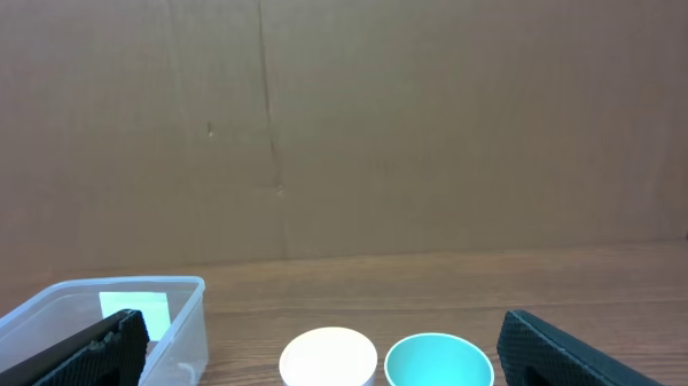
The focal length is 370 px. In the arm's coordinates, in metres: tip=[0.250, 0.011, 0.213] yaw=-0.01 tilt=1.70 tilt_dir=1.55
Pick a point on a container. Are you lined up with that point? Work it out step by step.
Container: pixel (64, 309)
Where the gripper would land, going straight down: below the picture
Gap right in the picture ≈ -0.305 m
Gap up in the picture ≈ 0.280 m
Picture right, in the arm's axes = (cos(yaw), sin(yaw)) = (cos(-0.01), sin(-0.01)) = (1.000, -0.010)
Picture up, in the arm's axes = (-sin(yaw), cos(yaw)) = (0.010, 1.000)
Move = gap right × picture right + gap up × picture up = -0.305 × (1.000, -0.010) + 0.280 × (0.010, 1.000) = (-0.302, 0.283) m
New position = tip + move = (0.250, 0.011) + (-0.302, 0.283) = (-0.052, 0.294) m
Distance to move = √((-0.302)² + 0.283²) = 0.414 m
Lined up (within 0.02 m)? 0.414 ≥ 0.02, so no
